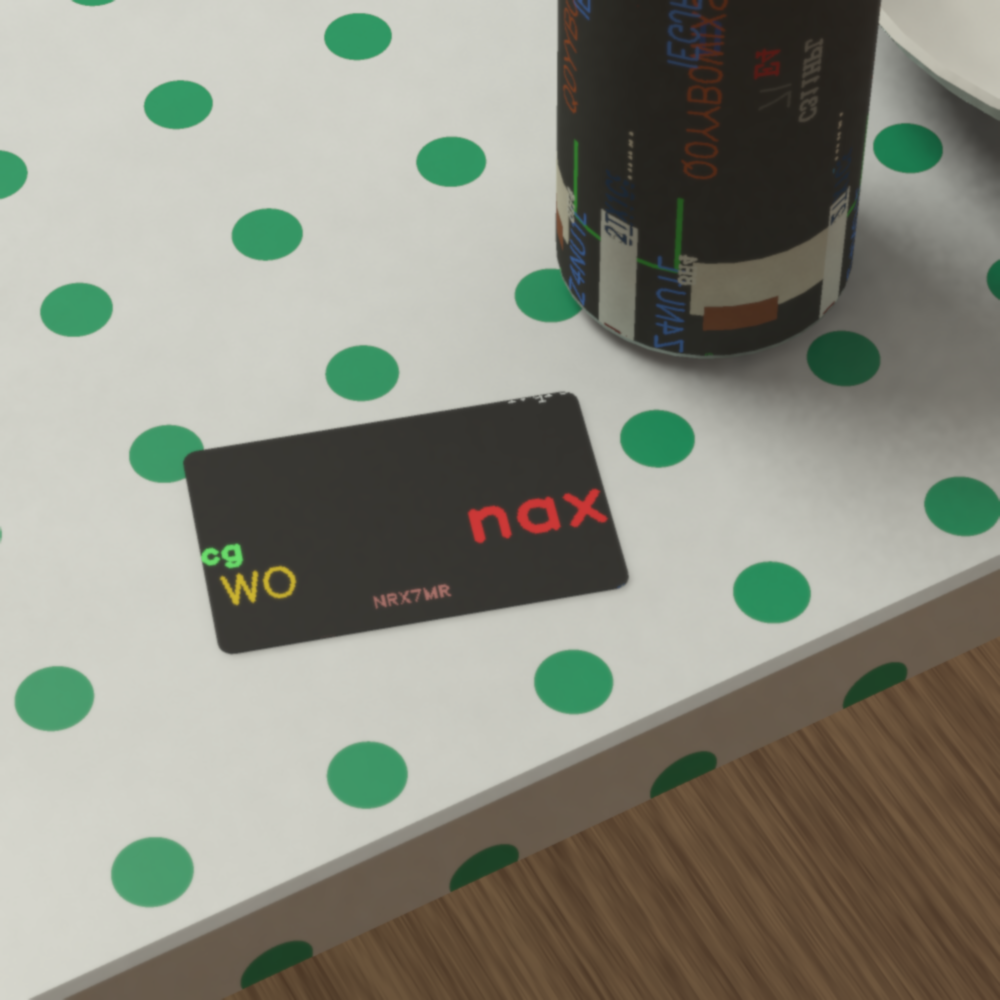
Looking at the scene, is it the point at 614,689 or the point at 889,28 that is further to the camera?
the point at 889,28

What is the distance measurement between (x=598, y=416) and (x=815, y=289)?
54 mm

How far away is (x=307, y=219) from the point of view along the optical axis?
30.19 inches

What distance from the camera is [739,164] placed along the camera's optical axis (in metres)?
0.688

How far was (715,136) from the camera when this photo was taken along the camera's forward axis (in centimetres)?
68.1

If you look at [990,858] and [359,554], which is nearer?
[359,554]

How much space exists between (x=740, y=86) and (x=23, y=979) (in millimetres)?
222

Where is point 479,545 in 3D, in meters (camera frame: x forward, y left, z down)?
(0.708, 0.004, 0.009)

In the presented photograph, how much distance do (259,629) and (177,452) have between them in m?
0.051

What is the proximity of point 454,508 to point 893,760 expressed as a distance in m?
1.059

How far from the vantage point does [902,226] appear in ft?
2.507

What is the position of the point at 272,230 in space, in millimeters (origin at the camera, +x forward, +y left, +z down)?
(765, 51, -61)

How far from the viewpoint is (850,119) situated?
0.697 m

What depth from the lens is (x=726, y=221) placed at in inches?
27.60

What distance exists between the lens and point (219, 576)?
2.306 feet

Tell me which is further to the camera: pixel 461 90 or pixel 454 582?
pixel 461 90

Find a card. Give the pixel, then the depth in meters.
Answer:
[401, 522], 0.712 meters

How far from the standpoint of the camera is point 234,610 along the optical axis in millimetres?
698
